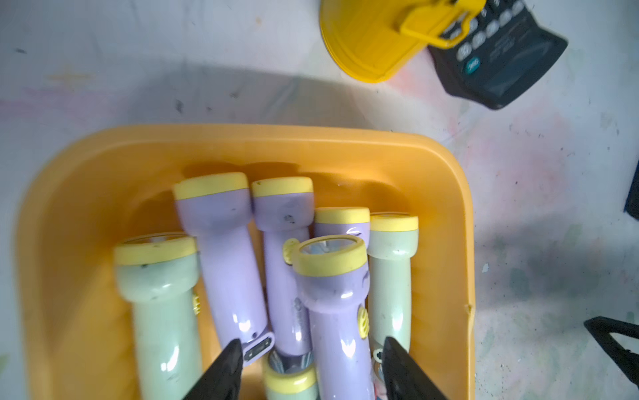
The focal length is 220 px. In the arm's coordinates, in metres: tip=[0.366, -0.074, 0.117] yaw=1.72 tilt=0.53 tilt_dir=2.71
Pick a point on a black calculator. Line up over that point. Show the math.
Black calculator: pixel (507, 53)
Spot straight below the gripper: (285, 290)
Offset right in the image ≈ 0.224 m
Offset up in the image ≈ 0.194 m
Image right, in the arm's axes = (cos(yaw), sin(yaw)) = (cos(1.72), sin(1.72)) = (-0.149, 0.989)
Image up, in the arm's axes = (-sin(yaw), cos(yaw)) = (-0.989, -0.149)
Move = offset right × image right + offset up × image up = 0.224 × (-0.149, 0.989) + 0.194 × (-0.989, -0.149) = (-0.225, 0.193) m
Target = tip + move = (0.366, -0.074) + (-0.225, 0.193) = (0.141, 0.119) m
Distance to move = √((-0.225)² + 0.193²) = 0.296 m
Lined up already (within 0.02 m)? 0.296 ≥ 0.02, so no
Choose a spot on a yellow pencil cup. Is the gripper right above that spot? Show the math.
Yellow pencil cup: pixel (373, 32)
Spot straight below the gripper: (285, 290)
Offset right in the image ≈ 0.060 m
Offset up in the image ≈ 0.164 m
Image right, in the arm's axes = (cos(yaw), sin(yaw)) = (cos(1.72), sin(1.72)) = (-0.149, 0.989)
Image up, in the arm's axes = (-sin(yaw), cos(yaw)) = (-0.989, -0.149)
Move = offset right × image right + offset up × image up = 0.060 × (-0.149, 0.989) + 0.164 × (-0.989, -0.149) = (-0.171, 0.035) m
Target = tip + move = (0.366, -0.074) + (-0.171, 0.035) = (0.195, -0.039) m
Distance to move = √((-0.171)² + 0.035²) = 0.175 m
Lined up (within 0.02 m)? 0.175 ≥ 0.02, so no
